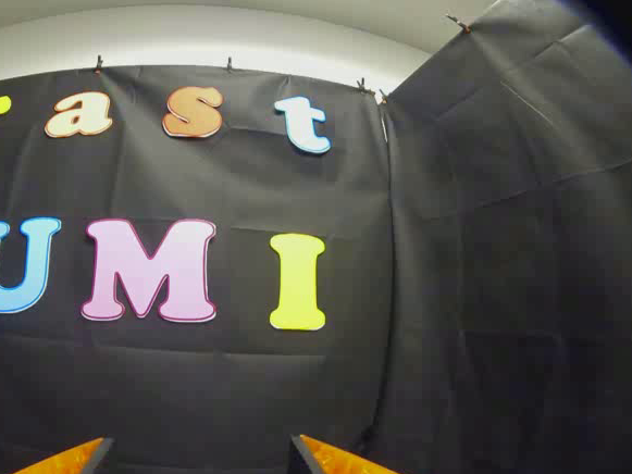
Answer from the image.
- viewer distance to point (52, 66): 110.7 centimeters
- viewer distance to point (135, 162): 101.0 centimeters
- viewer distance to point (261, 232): 106.9 centimeters
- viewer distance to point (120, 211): 91.9 centimeters
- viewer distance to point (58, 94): 101.9 centimeters
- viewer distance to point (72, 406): 64.8 centimeters
